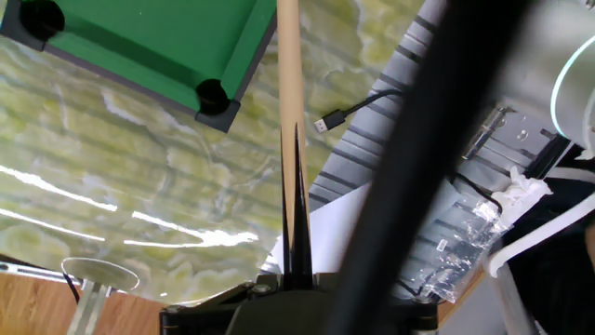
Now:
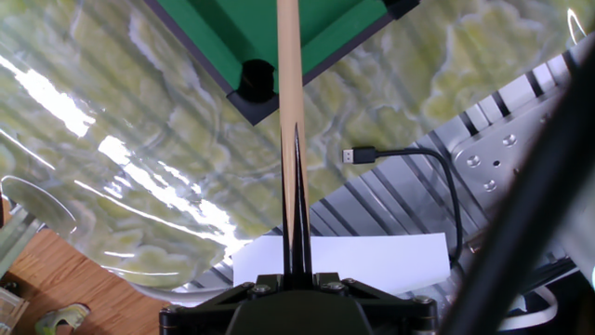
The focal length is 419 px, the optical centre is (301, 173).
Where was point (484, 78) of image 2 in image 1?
[400, 10]
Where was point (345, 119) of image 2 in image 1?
[305, 98]
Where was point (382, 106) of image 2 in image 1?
[329, 73]
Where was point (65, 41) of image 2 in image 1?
[64, 135]
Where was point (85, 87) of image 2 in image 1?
[94, 163]
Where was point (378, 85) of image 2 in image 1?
[316, 57]
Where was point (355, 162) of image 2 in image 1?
[329, 128]
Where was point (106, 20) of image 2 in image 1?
[86, 105]
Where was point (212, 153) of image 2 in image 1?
[213, 173]
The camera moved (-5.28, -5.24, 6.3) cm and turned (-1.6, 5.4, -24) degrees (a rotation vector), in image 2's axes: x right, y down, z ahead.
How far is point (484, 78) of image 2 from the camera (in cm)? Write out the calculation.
Match in image 1: (400, 10)
Lens distortion: small
Without the rotation = (400, 10) rotated by (1.6, -5.4, 24) degrees = (420, 47)
Disparity in x = 420 − 484 = -64 px
Pixels from centre = 420 − 301 = 119 px
Depth = (focal length × move right − pixels from centre × move ahead) ÷ disparity = (419 × (-5.28) − 119 × 6.3) ÷ (-64) = (-2212.32 − 749.7) ÷ (-64) = -2962.02 ÷ (-64) = 46.3 cm
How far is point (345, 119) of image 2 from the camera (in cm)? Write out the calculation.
Match in image 1: (305, 98)
Lens distortion: small
Without the rotation = (305, 98) rotated by (1.6, -5.4, 24) degrees = (299, 86)
Disparity in x = 299 − 345 = -46 px
Pixels from centre = 299 − 301 = -2 px
Depth = (focal length × move right − pixels from centre × move ahead) ÷ disparity = (419 × (-5.28) − (-2) × 6.3) ÷ (-46) = (-2212.32 − (-12.6)) ÷ (-46) = -2199.72 ÷ (-46) = 47.8 cm
